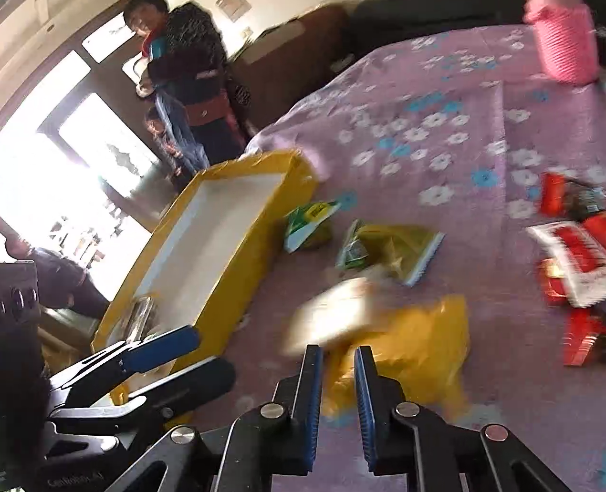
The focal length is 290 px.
- farther one between the point at (301, 251) and the point at (163, 130): the point at (163, 130)
- distant one of the point at (412, 163), the point at (175, 226): the point at (175, 226)
- camera-to-point at (276, 265) distance: 26.1cm
- distance the point at (163, 130) to the point at (481, 278): 255.0cm
- estimated depth of the point at (219, 421): 18.6cm
